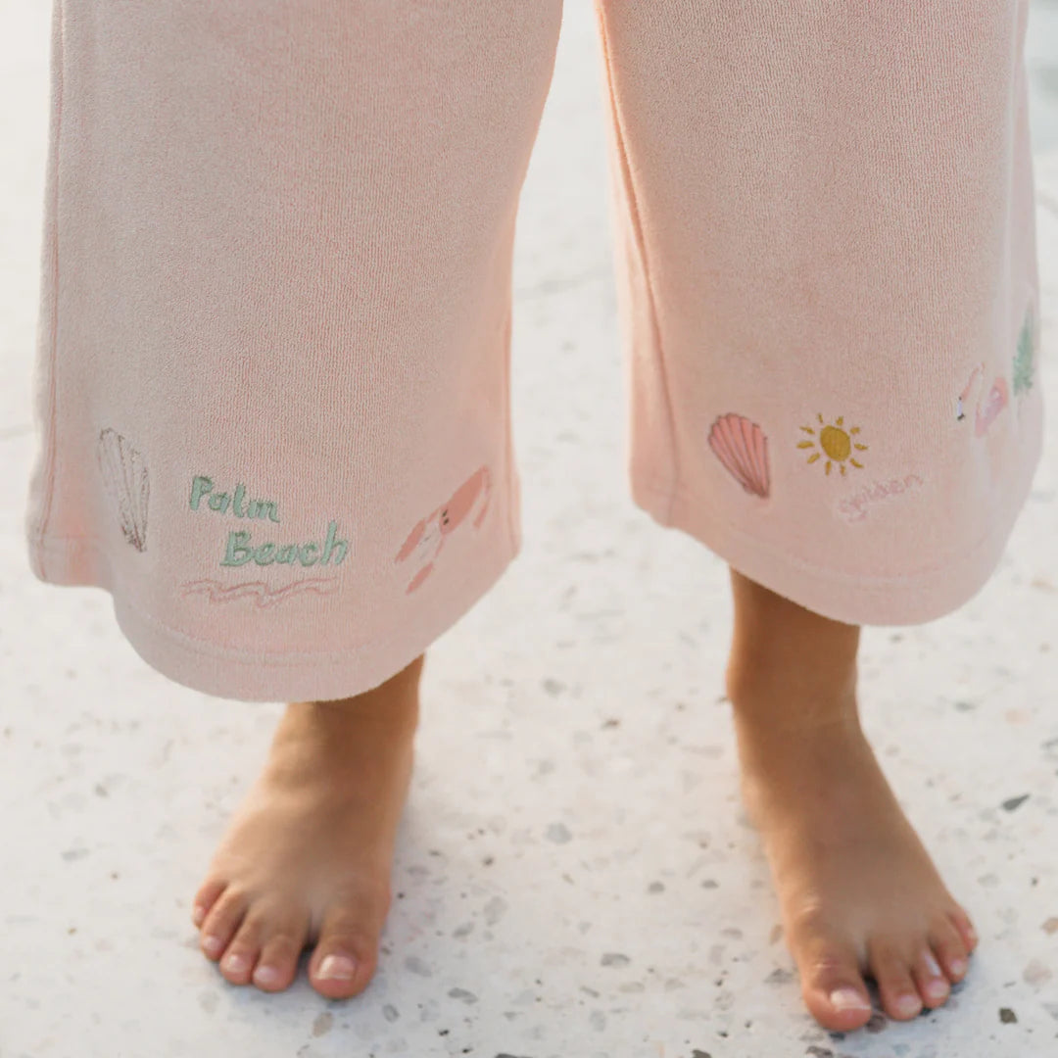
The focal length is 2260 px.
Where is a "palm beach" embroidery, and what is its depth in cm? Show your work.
Position in the image: (268, 548)
Edges: (190, 498), (336, 565)
Apparent size = sqrt((336 - 190)^2 + (565 - 498)^2) = 161 px
Real size ≈ 5.2 cm
Distance = focal length * real size / apparent size = 2260 * 5.2 / 161 = 73.0 cm
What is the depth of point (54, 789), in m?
0.94
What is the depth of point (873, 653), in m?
1.02
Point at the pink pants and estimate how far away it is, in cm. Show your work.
Position in the image: (391, 312)
Edges: (42, 348), (1034, 260)
Apparent size = sqrt((1034 - 42)^2 + (348 - 260)^2) = 996 px
Real size ≈ 32.2 cm
Distance = focal length * real size / apparent size = 2260 * 32.2 / 996 = 73.1 cm
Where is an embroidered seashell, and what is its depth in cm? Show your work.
Position in the image: (124, 485)
Edges: (110, 430), (143, 551)
Apparent size = sqrt((143 - 110)^2 + (551 - 430)^2) = 125 px
Real size ≈ 4.1 cm
Distance = focal length * real size / apparent size = 2260 * 4.1 / 125 = 74.1 cm
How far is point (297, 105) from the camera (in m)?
0.67
